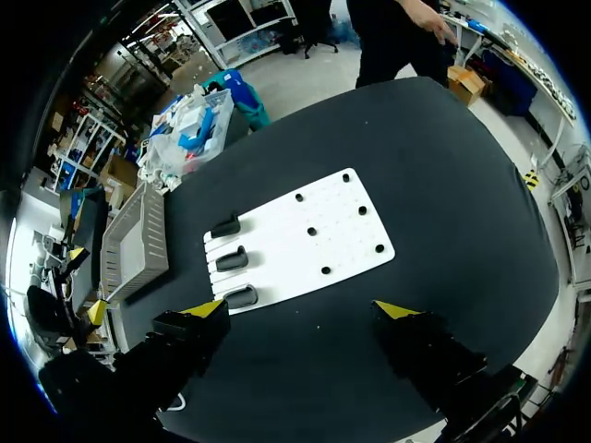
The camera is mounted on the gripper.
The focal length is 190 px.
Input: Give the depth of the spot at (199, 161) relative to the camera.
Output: About 540 mm.
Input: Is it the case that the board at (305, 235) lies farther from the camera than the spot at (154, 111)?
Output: no
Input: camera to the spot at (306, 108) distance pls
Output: Maybe 379 mm.
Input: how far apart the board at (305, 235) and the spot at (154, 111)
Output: About 4433 mm.
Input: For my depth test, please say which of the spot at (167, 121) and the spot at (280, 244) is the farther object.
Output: Farther: the spot at (167, 121)
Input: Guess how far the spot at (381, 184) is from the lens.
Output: 287 mm.
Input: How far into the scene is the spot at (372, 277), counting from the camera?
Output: 256 mm.
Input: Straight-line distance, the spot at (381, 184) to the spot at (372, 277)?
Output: About 147 mm.
